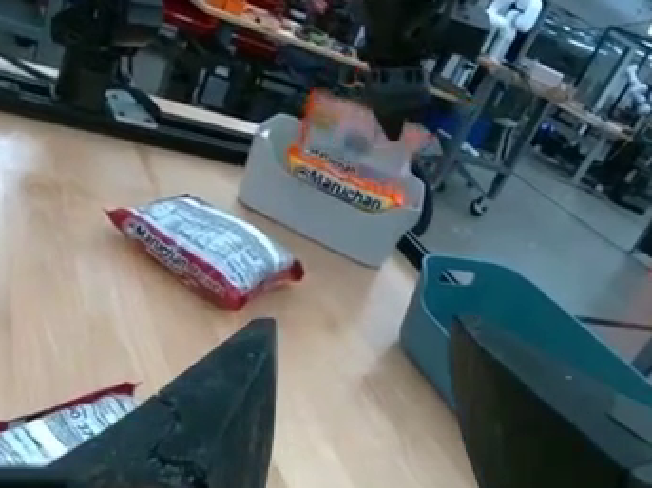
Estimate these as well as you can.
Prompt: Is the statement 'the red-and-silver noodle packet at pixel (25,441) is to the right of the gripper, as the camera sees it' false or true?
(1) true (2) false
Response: (2)

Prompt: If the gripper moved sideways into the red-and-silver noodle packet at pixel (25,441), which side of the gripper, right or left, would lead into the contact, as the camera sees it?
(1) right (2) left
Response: (2)

